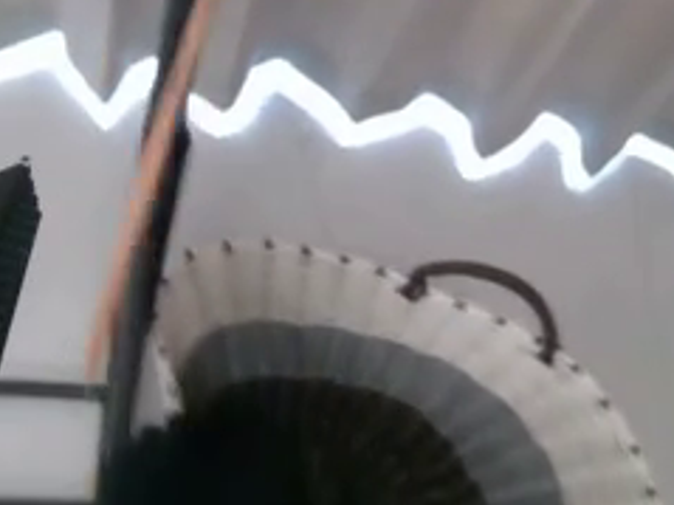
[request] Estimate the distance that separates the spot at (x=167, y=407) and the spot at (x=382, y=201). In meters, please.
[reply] The distance is about 0.729 meters.
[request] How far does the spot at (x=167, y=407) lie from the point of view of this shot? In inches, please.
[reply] Maybe 28.3 inches.
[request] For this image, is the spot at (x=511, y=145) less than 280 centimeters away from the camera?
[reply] Yes
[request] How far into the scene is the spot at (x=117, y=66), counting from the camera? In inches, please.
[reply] It's roughly 50.0 inches from the lens.
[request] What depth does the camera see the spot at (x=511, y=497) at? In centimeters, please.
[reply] About 100.1 centimeters from the camera.
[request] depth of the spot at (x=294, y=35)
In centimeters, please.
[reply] Roughly 128.3 centimeters.
